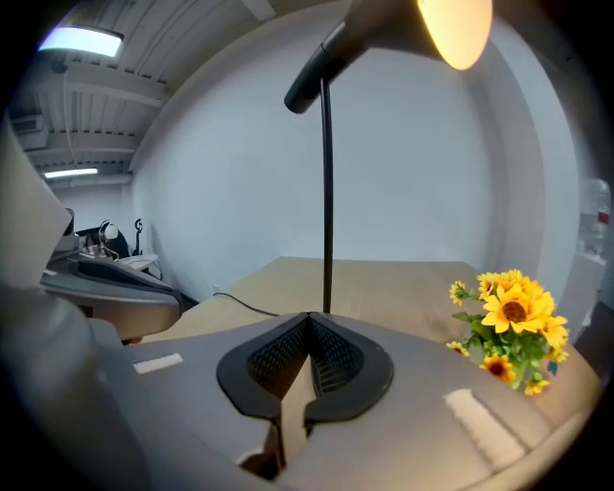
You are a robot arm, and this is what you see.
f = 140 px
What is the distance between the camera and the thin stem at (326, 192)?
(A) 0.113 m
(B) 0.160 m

(B) 0.160 m

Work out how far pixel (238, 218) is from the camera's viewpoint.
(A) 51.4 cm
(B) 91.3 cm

(B) 91.3 cm

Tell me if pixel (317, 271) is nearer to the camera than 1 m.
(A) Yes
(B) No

(A) Yes

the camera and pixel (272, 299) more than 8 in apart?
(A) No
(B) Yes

(B) Yes

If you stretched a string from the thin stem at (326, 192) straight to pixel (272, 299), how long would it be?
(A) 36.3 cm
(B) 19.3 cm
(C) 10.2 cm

(A) 36.3 cm

